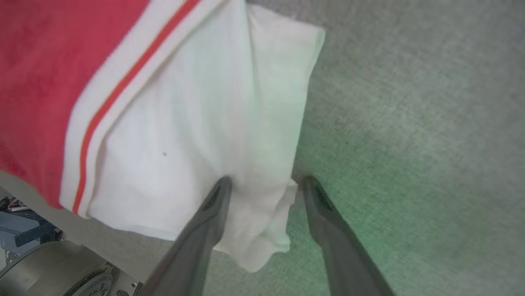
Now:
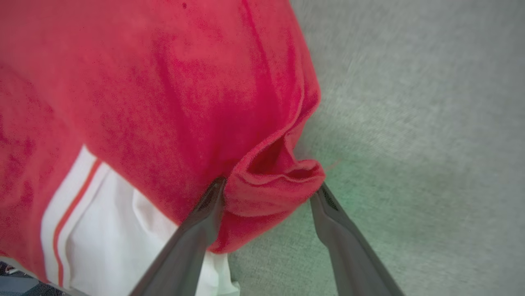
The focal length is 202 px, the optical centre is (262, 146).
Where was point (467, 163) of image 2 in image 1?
out of view
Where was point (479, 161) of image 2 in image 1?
out of view
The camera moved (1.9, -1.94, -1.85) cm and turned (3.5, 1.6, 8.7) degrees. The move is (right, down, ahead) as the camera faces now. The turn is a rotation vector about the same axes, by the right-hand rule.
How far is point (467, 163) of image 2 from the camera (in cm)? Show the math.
Match in image 1: out of view, so can't triangulate
Estimated depth ≈ 9.7 cm
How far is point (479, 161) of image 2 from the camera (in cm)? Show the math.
Match in image 1: out of view, so can't triangulate
Estimated depth ≈ 9.7 cm
